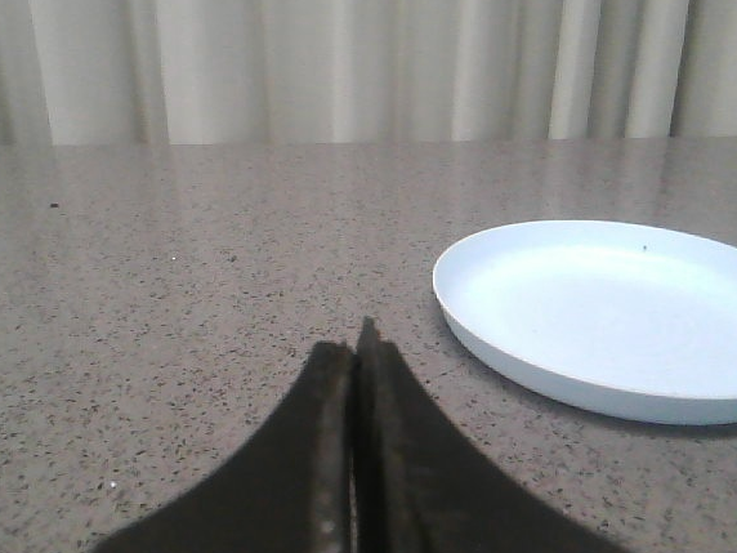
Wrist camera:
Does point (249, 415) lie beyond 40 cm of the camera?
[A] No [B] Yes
A

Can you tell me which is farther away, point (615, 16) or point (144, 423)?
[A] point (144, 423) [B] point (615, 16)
B

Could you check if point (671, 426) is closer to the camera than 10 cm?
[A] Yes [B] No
B

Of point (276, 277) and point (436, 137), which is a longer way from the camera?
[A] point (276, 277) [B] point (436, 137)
B

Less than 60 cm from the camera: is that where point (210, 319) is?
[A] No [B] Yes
B

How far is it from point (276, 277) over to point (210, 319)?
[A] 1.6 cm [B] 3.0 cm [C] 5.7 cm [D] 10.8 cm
C

